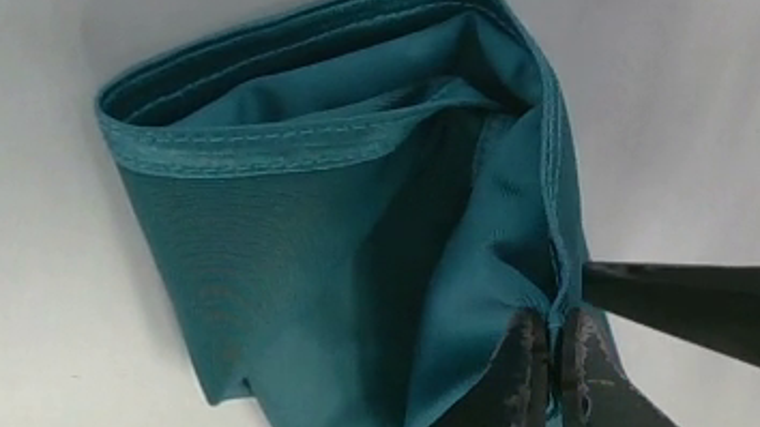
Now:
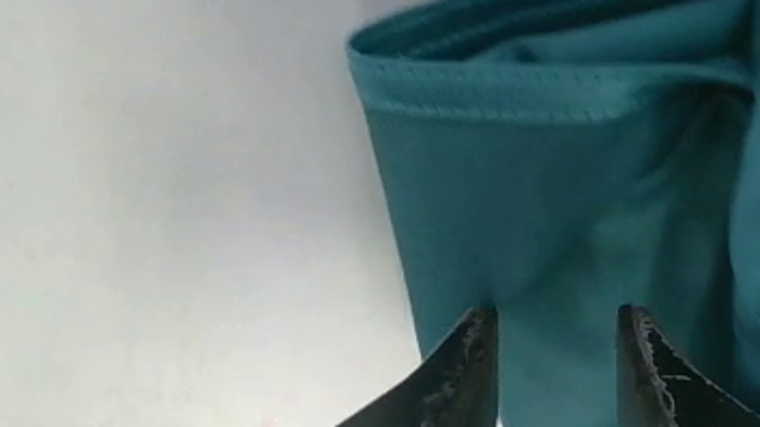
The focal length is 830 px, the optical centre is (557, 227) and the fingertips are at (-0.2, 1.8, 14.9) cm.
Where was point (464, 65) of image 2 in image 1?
[226, 121]
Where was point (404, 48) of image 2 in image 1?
[147, 100]
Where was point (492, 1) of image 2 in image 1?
[228, 47]
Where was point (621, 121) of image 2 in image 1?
[385, 156]
